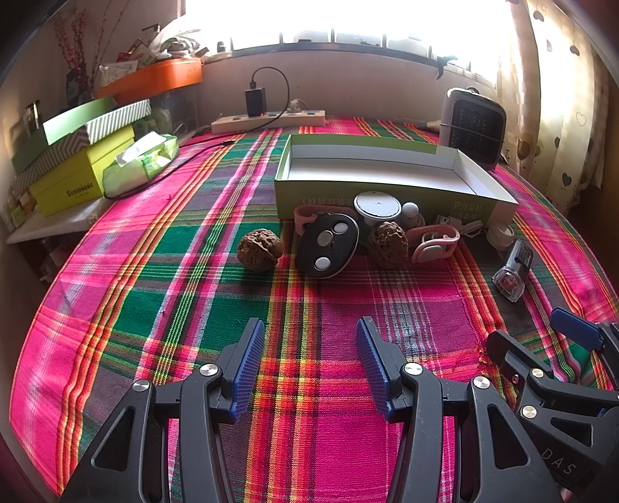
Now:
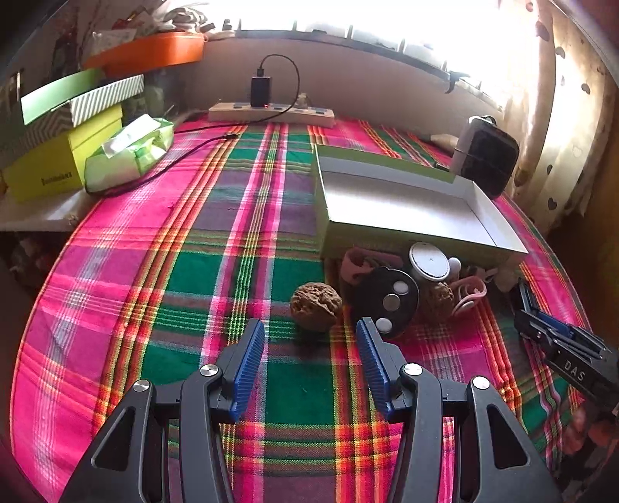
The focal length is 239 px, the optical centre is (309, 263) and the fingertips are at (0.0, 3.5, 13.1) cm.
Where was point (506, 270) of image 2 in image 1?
[499, 227]
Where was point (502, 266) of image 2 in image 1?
[489, 220]
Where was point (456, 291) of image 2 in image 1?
[419, 238]
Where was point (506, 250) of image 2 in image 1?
[487, 199]
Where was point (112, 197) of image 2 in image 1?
[125, 198]
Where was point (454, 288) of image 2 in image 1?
[416, 235]
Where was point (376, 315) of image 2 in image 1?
[316, 256]
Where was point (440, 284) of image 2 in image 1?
[386, 223]
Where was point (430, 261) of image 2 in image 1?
[376, 205]
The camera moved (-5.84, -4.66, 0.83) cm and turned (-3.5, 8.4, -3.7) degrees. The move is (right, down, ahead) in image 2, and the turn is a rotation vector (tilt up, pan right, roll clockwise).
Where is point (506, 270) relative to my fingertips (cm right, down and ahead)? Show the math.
In image 1: (499, 227)
Lens distortion: too large to triangulate
Depth ~ 18.9 cm
Right of the camera ~ 21.0 cm
Down from the camera ~ 0.8 cm
Offset = (right, down, depth) - fingertips = (21.0, 0.8, 18.9) - (0.0, 3.5, 13.1) = (21.0, -2.7, 5.8) cm
Between the fingers? no
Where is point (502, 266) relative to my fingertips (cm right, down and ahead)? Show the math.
In image 1: (489, 220)
Lens distortion: too large to triangulate
Depth ~ 19.4 cm
Right of the camera ~ 20.7 cm
Down from the camera ~ 0.3 cm
Offset = (right, down, depth) - fingertips = (20.7, 0.3, 19.4) - (0.0, 3.5, 13.1) = (20.7, -3.2, 6.3) cm
Between the fingers? no
